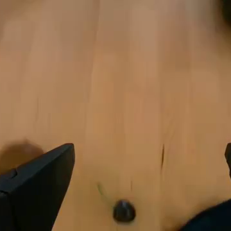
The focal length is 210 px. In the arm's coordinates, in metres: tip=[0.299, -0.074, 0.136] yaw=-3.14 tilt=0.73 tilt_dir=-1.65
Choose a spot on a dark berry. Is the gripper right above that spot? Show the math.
Dark berry: pixel (124, 210)
Where the gripper would land: (126, 179)
Gap right in the picture ≈ -0.003 m
Gap up in the picture ≈ -0.033 m
Picture right, in the arm's axes = (cos(yaw), sin(yaw)) = (cos(-3.14), sin(-3.14)) = (-1.000, -0.002)
Picture up, in the arm's axes = (-sin(yaw), cos(yaw)) = (0.002, -1.000)
Move = gap right × picture right + gap up × picture up = -0.003 × (-1.000, -0.002) + (-0.033) × (0.002, -1.000) = (0.003, 0.033) m
New position = tip + move = (0.299, -0.074) + (0.003, 0.033) = (0.302, -0.041) m
Length of the move = √(0.003² + 0.033²) = 0.033 m
Lined up (within 0.02 m)? 0.033 ≥ 0.02, so no
